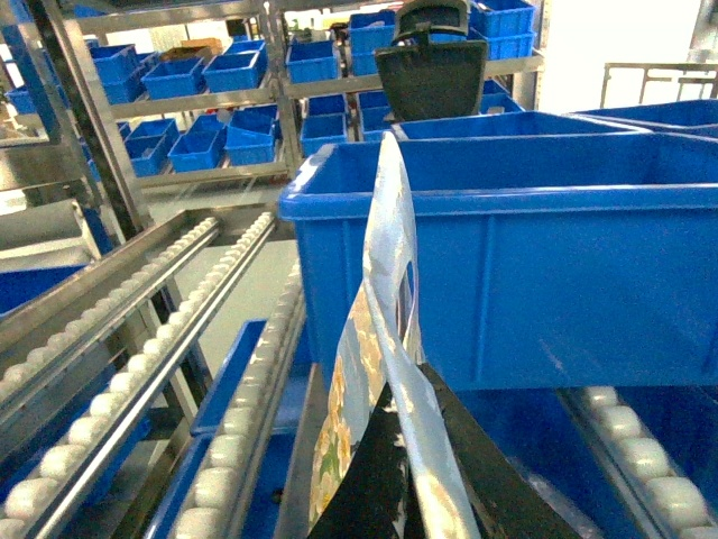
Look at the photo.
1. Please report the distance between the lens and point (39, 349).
22.8 inches
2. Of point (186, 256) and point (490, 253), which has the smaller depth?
point (490, 253)
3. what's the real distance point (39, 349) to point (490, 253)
22.9 inches
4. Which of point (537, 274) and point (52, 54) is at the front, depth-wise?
point (537, 274)
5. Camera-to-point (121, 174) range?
36.5 inches
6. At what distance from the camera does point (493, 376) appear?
14.9 inches
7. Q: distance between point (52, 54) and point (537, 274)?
36.2 inches
